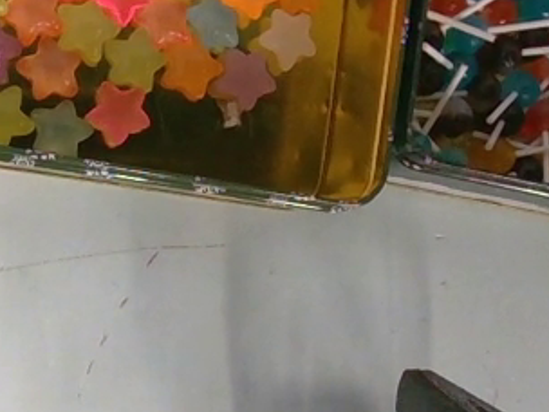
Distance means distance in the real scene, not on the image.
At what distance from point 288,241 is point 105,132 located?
83 millimetres

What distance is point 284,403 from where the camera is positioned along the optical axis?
30.3 cm

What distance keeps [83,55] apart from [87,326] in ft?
0.31

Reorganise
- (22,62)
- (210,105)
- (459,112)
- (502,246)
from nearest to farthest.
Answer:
(22,62) < (210,105) < (459,112) < (502,246)

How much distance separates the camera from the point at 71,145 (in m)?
0.27

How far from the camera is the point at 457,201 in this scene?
33.5 cm

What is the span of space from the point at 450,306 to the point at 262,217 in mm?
92

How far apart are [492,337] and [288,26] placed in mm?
157

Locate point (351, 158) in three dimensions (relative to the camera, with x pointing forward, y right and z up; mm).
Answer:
(281, 26, 16)

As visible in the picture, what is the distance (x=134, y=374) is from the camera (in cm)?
28.1

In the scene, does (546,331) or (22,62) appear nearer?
(22,62)

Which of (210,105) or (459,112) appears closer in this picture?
(210,105)

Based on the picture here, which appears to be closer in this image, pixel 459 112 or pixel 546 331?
pixel 459 112

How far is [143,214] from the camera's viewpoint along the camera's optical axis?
0.934ft

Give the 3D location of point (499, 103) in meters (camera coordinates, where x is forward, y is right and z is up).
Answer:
(0.322, 0.087, 0.039)

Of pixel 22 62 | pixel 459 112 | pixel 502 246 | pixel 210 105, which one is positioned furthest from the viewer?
pixel 502 246

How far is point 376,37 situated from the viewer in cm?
28.4

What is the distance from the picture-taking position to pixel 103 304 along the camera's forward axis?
27.8 cm

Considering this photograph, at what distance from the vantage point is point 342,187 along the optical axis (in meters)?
0.28

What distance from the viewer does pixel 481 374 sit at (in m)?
0.34

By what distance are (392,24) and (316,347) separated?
0.406 feet

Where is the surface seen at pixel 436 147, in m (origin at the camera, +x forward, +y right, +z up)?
(0.316, 0.062, 0.022)

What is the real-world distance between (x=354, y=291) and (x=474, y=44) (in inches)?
4.18
